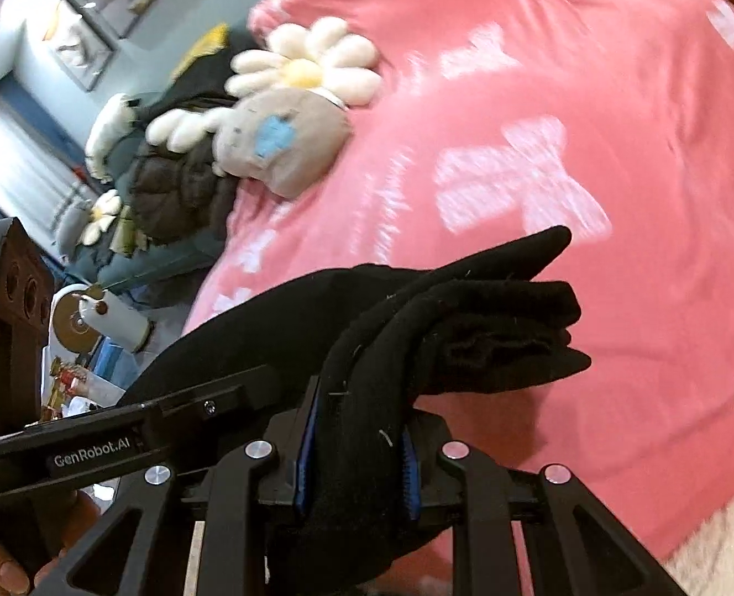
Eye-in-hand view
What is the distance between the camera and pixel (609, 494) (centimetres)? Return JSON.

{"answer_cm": 19.8}

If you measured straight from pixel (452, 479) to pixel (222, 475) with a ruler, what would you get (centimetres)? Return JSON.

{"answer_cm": 5.9}

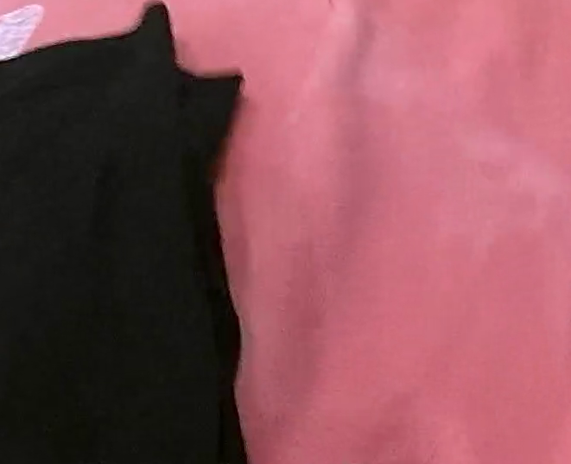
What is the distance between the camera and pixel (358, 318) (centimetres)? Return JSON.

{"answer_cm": 15.4}

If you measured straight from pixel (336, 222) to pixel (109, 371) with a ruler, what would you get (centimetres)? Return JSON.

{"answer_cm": 8.5}

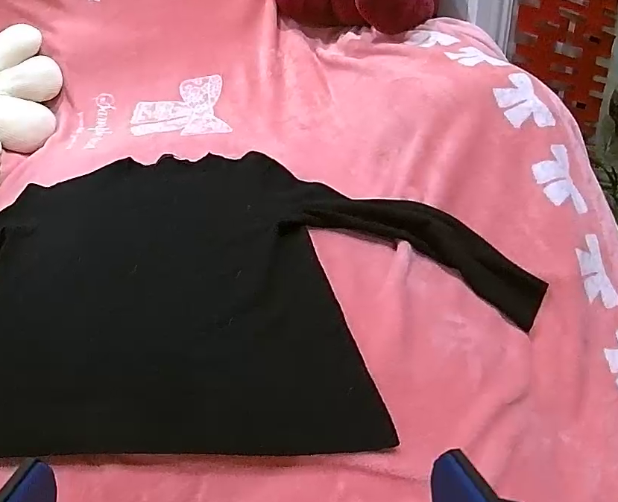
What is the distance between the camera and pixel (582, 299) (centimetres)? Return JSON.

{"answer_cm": 55.5}

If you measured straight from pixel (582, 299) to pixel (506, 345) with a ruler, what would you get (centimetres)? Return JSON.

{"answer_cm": 16.8}

